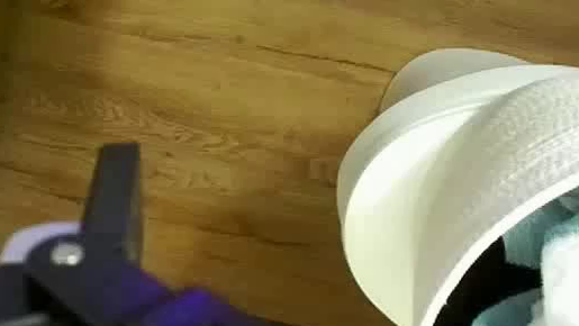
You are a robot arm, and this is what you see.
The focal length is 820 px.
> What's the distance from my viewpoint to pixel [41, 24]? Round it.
1.3 metres.
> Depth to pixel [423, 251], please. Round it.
0.7 metres.
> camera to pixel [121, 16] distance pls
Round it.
1.3 metres.
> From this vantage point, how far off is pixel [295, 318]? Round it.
1.5 metres.
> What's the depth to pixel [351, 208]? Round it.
0.9 metres.
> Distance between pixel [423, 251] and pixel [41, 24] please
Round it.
0.9 metres.
